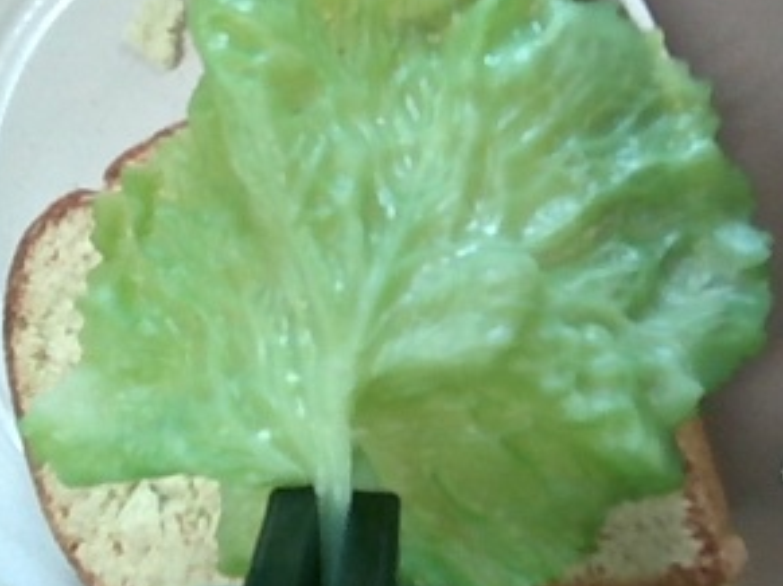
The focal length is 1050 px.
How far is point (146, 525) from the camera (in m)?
0.218
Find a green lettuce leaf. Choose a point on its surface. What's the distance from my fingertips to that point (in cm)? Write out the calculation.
Where the fingertips would meet: pixel (339, 555), depth ≈ 16.4 cm
Green lettuce leaf: pixel (439, 254), depth ≈ 14.3 cm
Ahead = object depth − fingertip depth = 14.3 − 16.4 = -2.1 cm
Right of the fingertips ≈ 1.5 cm
Down from the fingertips ≈ -4.9 cm
Straight-line distance = √(ahead² + right² + down²) = √((-2.1)² + 1.5² + (-4.9)²) = 5.5 cm
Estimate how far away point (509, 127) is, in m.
0.149
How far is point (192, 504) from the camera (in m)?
0.214
